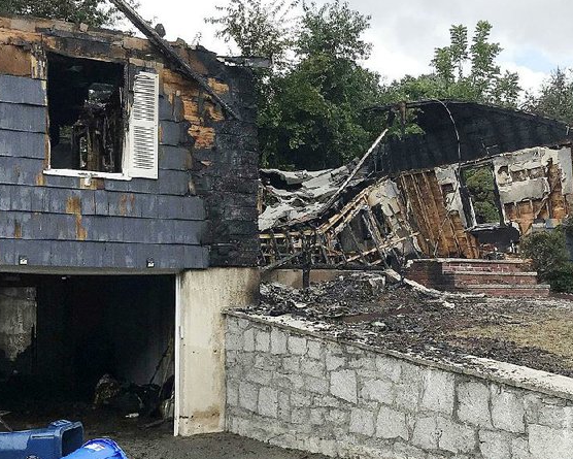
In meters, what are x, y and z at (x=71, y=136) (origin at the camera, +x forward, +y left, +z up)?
(19.38, 5.04, 2.17)

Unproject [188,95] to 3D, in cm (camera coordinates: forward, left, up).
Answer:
(1175, 140, 191)

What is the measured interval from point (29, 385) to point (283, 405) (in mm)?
7309

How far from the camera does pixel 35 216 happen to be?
1041 cm

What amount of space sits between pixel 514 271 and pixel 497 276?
663 millimetres

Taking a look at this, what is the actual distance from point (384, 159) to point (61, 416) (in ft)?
35.5

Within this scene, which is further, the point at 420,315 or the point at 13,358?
the point at 13,358

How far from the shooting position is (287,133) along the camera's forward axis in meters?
23.6

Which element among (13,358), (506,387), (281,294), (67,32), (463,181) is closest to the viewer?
(506,387)

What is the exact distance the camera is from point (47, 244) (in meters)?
10.5

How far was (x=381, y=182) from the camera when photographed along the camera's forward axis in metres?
20.2

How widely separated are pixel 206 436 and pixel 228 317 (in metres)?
1.70

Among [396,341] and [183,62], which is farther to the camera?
[183,62]

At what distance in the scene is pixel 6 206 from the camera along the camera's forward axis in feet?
33.5

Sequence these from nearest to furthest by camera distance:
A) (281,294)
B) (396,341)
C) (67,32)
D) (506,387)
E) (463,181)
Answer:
1. (506,387)
2. (396,341)
3. (67,32)
4. (281,294)
5. (463,181)

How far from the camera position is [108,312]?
1621 cm

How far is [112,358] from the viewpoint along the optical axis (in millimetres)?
15917

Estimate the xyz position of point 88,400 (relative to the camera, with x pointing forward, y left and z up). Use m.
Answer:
(14.40, 3.50, -3.02)

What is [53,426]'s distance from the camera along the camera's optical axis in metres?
8.26

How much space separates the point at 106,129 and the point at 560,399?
317 inches

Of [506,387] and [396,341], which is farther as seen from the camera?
[396,341]

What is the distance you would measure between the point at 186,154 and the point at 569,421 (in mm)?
6813

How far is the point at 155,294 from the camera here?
14.4 metres
